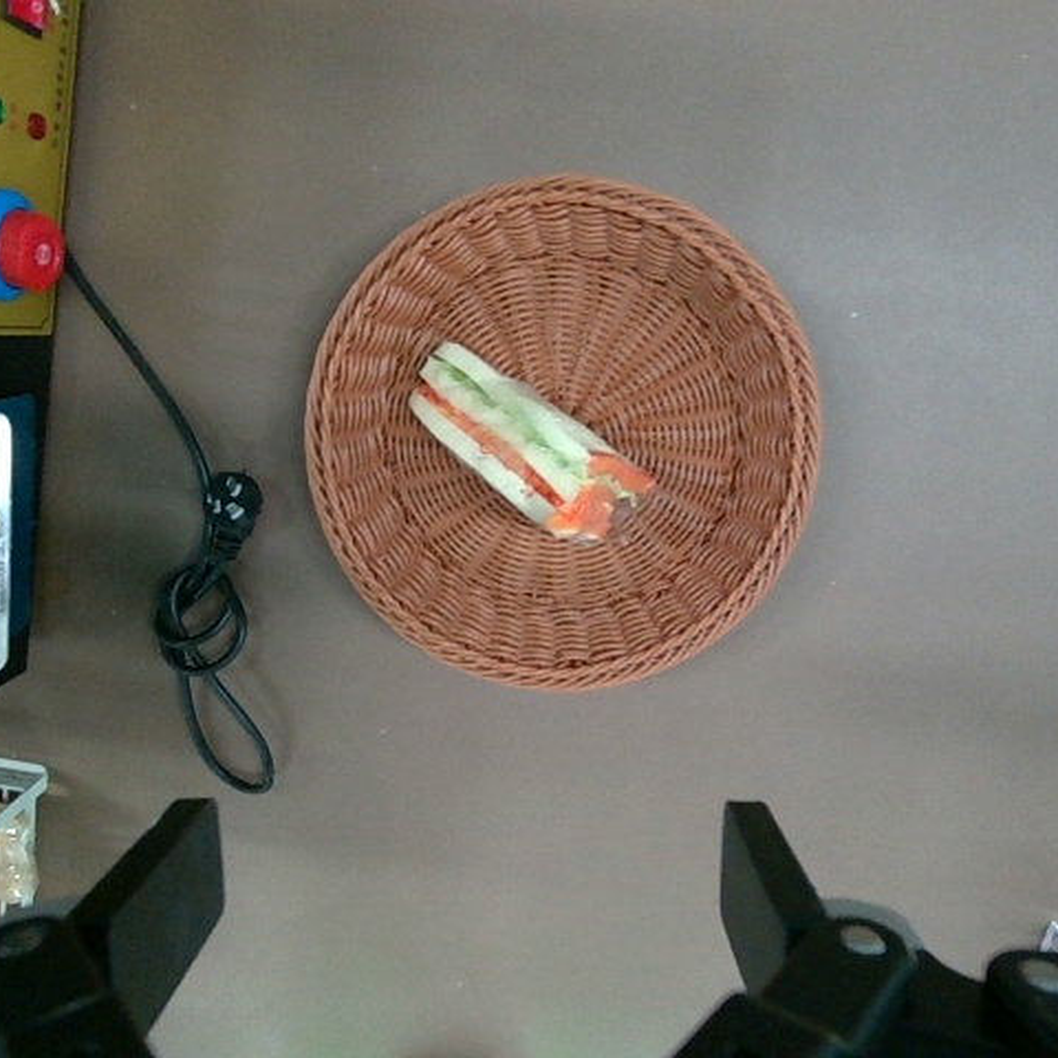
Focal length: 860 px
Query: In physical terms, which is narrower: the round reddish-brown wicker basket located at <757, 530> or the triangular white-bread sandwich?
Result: The triangular white-bread sandwich
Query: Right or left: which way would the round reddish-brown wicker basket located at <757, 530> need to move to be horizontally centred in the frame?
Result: Left
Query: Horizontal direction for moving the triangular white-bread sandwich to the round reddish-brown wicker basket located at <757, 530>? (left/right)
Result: Right
